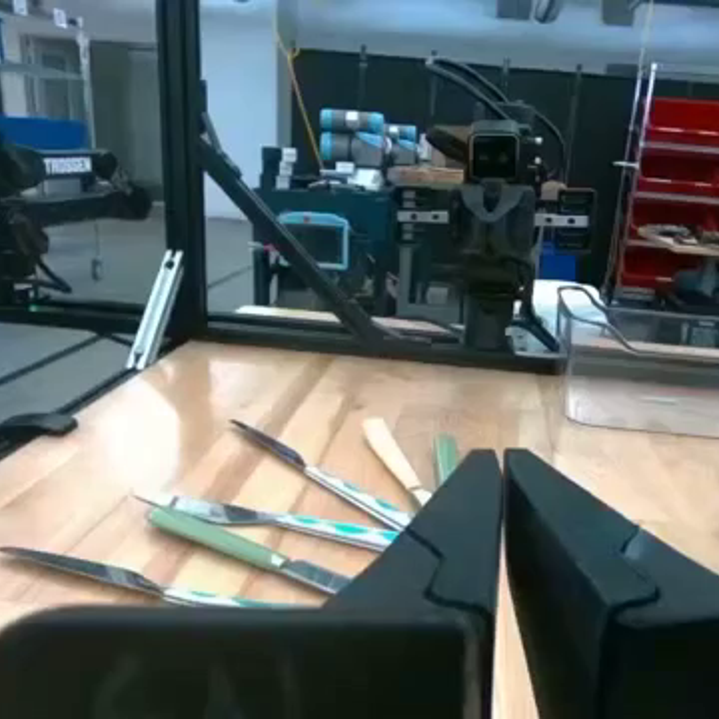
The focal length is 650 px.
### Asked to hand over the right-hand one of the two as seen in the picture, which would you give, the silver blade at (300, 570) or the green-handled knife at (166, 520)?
the silver blade

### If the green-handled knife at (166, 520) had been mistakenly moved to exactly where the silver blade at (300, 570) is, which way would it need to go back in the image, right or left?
left

